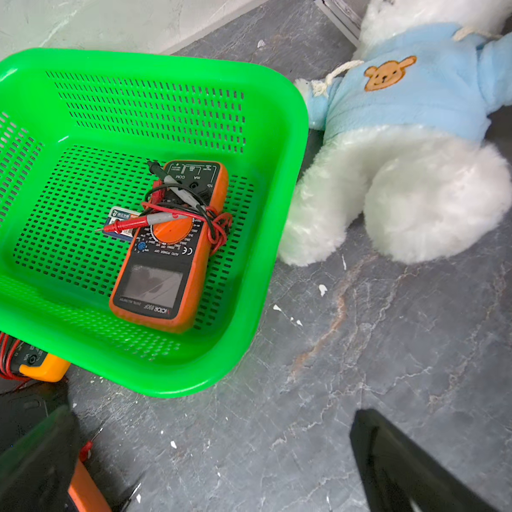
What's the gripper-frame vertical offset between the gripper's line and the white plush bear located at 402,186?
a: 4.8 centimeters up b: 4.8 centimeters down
a: 4.8 centimeters up
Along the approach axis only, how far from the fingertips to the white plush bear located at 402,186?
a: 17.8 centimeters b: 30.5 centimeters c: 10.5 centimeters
c: 10.5 centimeters
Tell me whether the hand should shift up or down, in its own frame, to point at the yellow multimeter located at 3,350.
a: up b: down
b: down
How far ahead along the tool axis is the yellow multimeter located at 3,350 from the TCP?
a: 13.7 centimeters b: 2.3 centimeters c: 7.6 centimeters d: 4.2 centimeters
a: 13.7 centimeters
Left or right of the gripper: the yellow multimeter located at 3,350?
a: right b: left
b: left
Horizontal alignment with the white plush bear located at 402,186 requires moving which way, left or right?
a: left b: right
b: right
